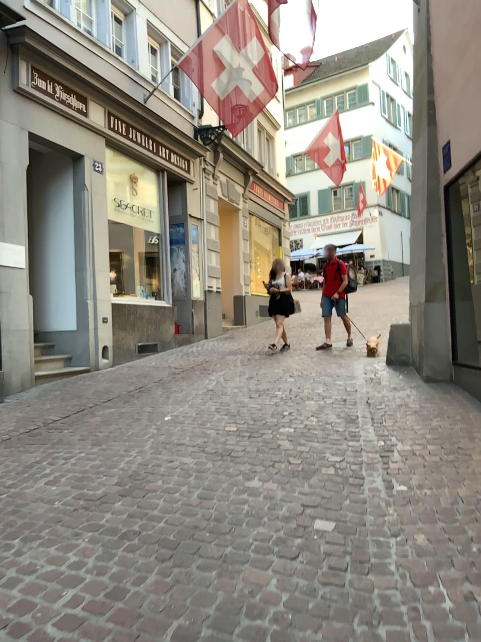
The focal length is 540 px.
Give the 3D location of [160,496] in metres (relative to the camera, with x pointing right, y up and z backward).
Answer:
(-0.44, -1.01, -2.98)

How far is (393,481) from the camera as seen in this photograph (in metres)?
3.11

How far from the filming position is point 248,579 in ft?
7.18

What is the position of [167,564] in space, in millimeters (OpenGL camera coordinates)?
(-305, -1066, -2291)

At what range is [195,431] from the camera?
4.13 meters

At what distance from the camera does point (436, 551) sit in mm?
2361

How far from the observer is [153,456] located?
3.61 metres

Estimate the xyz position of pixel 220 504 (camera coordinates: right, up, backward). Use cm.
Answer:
(-10, -102, -288)

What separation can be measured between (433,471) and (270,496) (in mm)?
1025

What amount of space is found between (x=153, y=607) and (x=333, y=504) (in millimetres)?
1195

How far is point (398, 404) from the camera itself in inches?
185

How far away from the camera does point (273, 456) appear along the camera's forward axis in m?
3.57

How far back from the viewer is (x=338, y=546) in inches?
95.7

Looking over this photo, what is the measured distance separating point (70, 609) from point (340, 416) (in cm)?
287

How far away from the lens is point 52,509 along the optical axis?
285 cm
